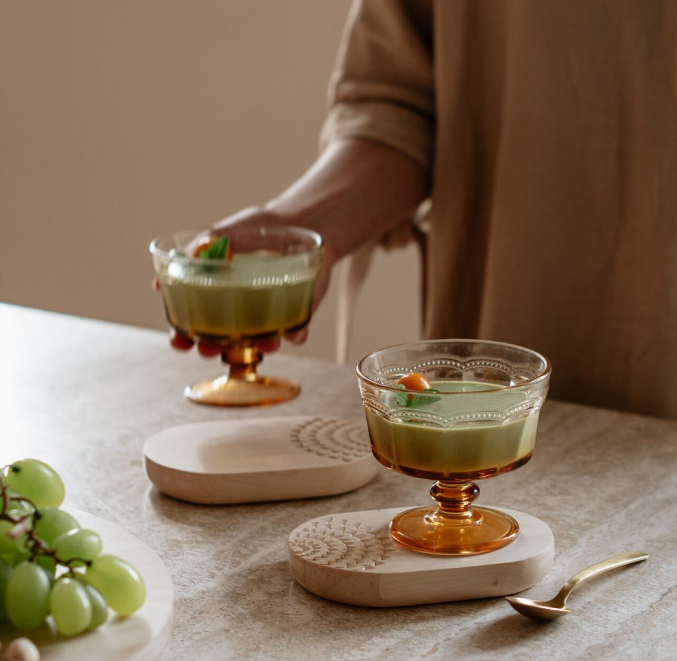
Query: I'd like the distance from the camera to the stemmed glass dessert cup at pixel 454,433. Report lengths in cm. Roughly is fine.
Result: 80 cm
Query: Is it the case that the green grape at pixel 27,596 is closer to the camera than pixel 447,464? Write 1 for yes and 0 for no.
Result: 1
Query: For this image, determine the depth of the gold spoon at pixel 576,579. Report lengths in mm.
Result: 790 mm
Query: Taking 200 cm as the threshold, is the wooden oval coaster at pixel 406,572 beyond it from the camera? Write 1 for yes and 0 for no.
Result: 0
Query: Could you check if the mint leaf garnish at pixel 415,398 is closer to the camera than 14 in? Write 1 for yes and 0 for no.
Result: 0
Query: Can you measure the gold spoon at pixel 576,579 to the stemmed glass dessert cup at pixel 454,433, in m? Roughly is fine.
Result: 0.10 m
